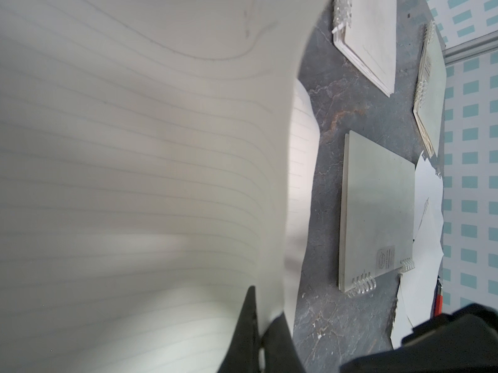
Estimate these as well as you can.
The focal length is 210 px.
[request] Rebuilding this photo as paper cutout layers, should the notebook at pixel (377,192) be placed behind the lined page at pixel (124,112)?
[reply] yes
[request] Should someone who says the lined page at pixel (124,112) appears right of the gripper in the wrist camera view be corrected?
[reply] yes
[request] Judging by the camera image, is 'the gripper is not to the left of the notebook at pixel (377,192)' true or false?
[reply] false
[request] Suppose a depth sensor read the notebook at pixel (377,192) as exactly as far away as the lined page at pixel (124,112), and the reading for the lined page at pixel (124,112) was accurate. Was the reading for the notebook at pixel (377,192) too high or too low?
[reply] too low
